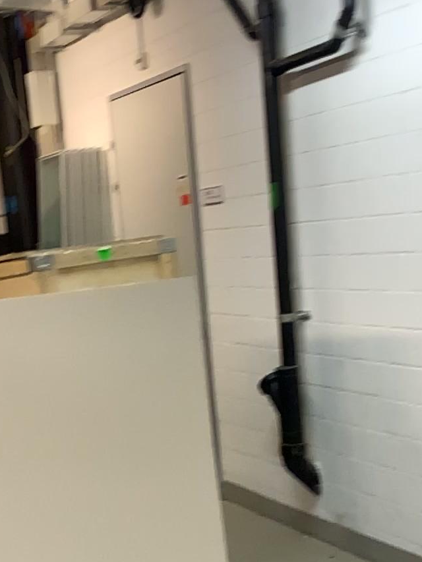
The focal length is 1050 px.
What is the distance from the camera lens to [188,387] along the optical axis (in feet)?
10.8

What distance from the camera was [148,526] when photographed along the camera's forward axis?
3260 mm

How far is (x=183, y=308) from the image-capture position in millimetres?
3301

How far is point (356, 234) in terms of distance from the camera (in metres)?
4.43

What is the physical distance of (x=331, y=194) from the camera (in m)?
4.59

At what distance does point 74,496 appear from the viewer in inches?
127

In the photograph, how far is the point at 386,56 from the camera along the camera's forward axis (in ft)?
13.7

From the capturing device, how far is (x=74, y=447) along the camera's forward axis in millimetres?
3236

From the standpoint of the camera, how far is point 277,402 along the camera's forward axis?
478 centimetres
